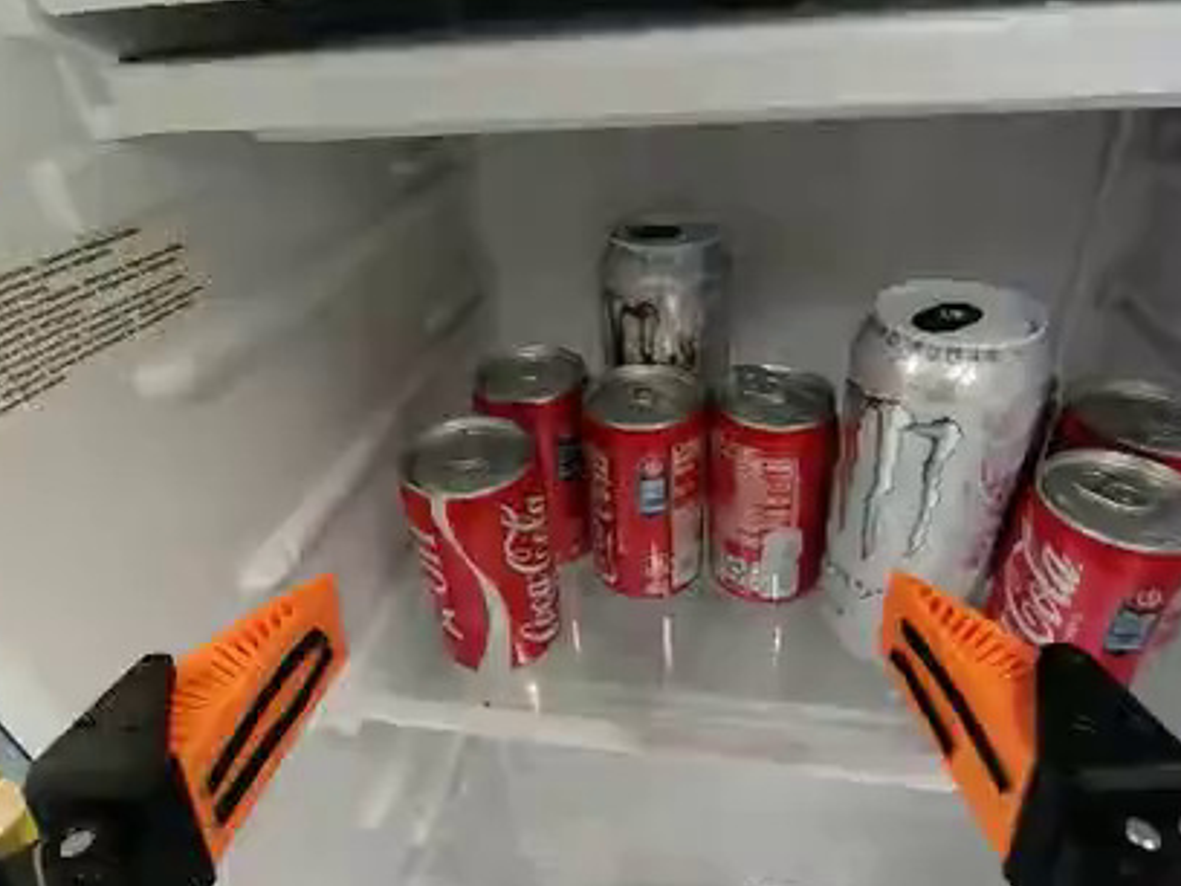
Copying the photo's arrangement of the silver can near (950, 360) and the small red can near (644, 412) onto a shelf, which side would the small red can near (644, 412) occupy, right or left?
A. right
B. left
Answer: B
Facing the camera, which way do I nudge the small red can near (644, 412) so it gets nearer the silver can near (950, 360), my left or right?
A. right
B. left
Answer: B
